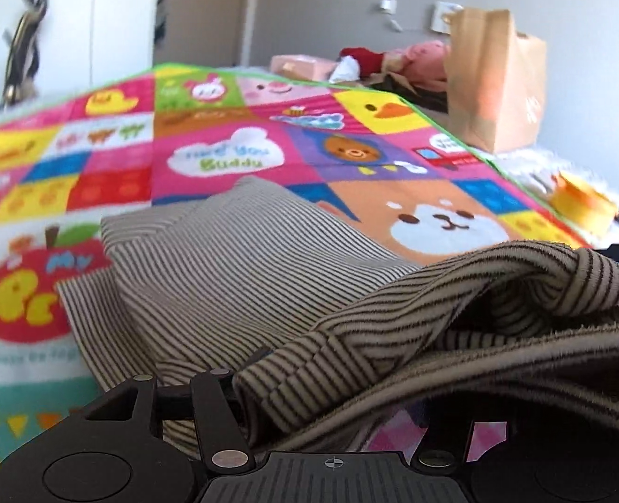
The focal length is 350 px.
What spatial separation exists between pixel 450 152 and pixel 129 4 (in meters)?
2.020

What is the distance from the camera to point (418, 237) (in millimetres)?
322

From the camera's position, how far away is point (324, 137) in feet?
1.700

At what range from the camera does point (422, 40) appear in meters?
1.411

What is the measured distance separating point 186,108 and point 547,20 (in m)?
1.364

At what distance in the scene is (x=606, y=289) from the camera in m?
0.067

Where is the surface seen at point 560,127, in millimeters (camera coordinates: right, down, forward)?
(946, -496, 1029)

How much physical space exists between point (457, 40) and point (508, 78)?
0.163 meters

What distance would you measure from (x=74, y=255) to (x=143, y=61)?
2.047 m

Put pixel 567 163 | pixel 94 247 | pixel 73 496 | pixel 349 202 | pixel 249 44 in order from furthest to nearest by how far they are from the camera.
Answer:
pixel 249 44, pixel 567 163, pixel 349 202, pixel 94 247, pixel 73 496

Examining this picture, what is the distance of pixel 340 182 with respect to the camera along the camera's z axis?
0.400m

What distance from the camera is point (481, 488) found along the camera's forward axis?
4.7 cm

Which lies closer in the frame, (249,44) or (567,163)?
(567,163)

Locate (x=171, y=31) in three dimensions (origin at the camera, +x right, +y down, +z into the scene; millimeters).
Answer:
(-1041, -1638, 2079)

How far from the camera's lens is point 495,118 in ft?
2.113

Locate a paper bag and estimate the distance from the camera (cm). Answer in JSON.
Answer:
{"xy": [496, 80], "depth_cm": 61.0}

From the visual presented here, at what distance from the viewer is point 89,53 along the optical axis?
58.37 inches

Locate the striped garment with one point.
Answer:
(247, 282)

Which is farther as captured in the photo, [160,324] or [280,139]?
[280,139]
